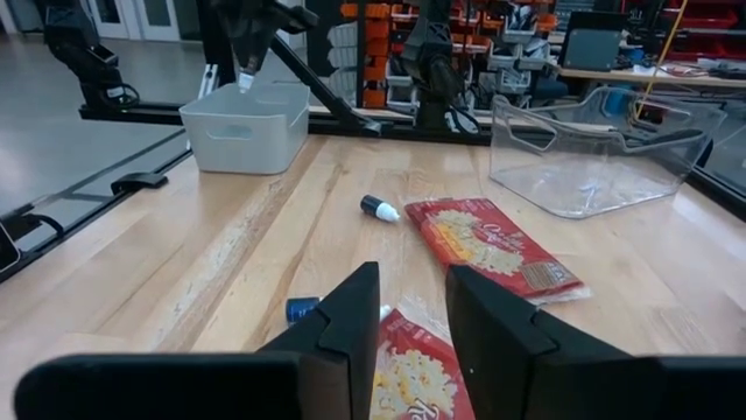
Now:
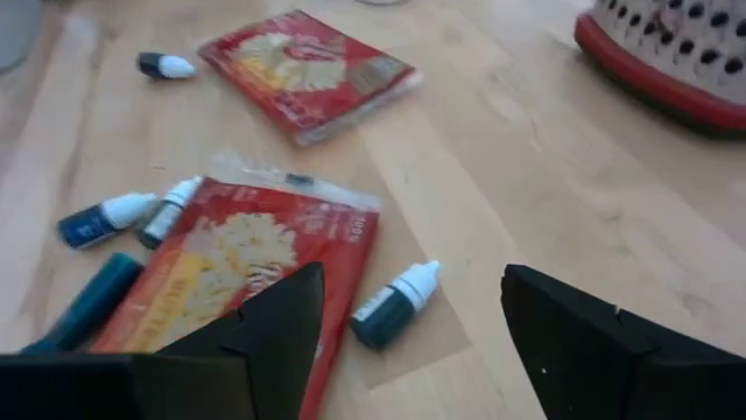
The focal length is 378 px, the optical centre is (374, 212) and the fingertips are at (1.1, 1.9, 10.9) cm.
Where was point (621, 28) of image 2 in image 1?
out of view
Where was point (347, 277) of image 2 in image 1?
out of view
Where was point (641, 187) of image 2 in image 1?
out of view
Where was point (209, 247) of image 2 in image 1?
[387, 369]
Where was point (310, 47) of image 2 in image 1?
[494, 234]
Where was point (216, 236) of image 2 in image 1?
[394, 361]
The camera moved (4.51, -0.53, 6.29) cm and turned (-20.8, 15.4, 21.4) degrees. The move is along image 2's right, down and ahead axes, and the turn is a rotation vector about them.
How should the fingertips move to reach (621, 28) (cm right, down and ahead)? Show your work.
Same point in image 1: out of view, so can't triangulate
Depth by eye ≈ 24.2 cm
Right of the camera ≈ 16.1 cm
Down from the camera ≈ -11.9 cm
Offset = (right, down, depth) - fingertips = (16.1, -11.9, 24.2) - (1.1, 1.9, 10.9) = (15.0, -13.8, 13.3) cm
Between the fingers? no
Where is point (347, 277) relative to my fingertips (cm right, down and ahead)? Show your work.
Same point in image 1: out of view, so can't triangulate
Depth by eye ≈ 17.6 cm
Right of the camera = (x - centre x) × depth / focal length = (347 - 374) × 17.6 / 378 = -1.3 cm
Down from the camera = (y - centre y) × depth / focal length = (277 - 212) × 17.6 / 378 = 3.0 cm
Offset = (right, down, depth) - fingertips = (-1.3, 3.0, 17.6) - (1.1, 1.9, 10.9) = (-2.4, 1.1, 6.7) cm
Between the fingers? no
